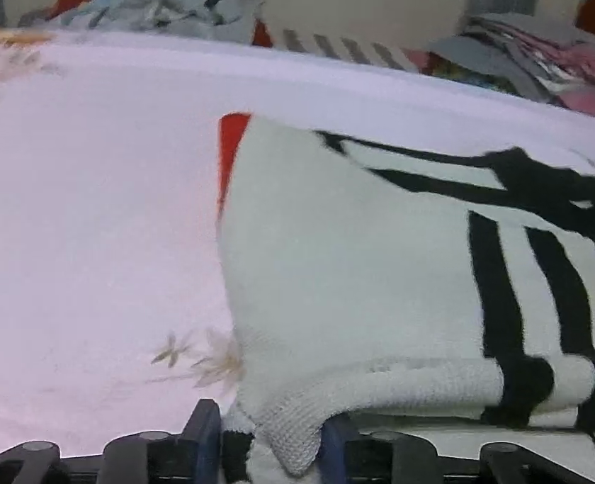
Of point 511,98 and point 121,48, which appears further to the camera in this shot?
point 511,98

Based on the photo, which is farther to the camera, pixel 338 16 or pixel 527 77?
pixel 338 16

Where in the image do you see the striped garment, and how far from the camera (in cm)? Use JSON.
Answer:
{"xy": [411, 256], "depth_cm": 20.7}

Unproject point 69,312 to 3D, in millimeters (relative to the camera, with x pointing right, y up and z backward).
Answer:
(-80, -24, -173)

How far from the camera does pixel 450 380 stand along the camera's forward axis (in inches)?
5.97

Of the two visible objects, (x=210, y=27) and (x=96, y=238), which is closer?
(x=96, y=238)

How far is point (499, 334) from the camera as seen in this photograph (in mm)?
184

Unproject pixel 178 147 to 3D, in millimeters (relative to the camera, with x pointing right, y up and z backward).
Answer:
(-64, 52, -281)

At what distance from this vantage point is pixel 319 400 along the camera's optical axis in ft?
0.460

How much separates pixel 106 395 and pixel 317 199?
124mm

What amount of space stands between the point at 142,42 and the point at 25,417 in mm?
371

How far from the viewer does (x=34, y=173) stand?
0.238 metres

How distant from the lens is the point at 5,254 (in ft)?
0.620

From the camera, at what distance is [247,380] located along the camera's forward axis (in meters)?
0.157

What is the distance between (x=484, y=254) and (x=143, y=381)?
14.9 cm

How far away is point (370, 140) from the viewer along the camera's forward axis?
0.318 m

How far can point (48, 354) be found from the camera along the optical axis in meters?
0.156

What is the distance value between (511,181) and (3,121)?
0.316m
